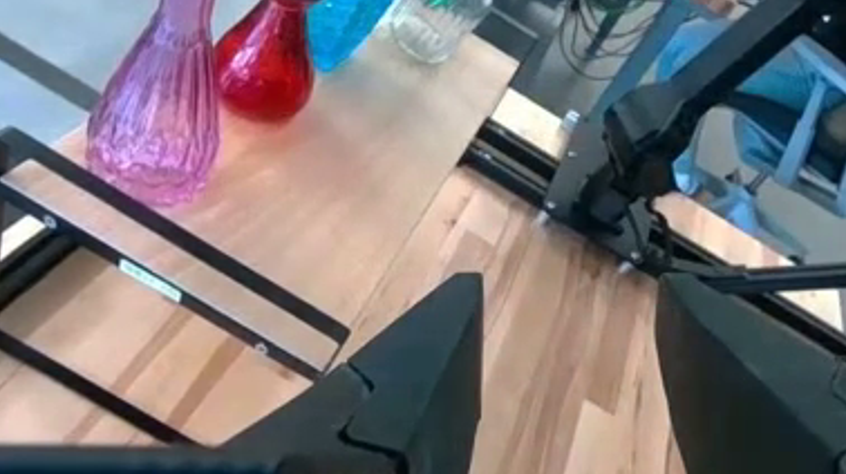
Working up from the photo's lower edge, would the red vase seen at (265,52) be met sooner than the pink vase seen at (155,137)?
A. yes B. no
B.
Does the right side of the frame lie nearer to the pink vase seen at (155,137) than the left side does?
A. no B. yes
A.
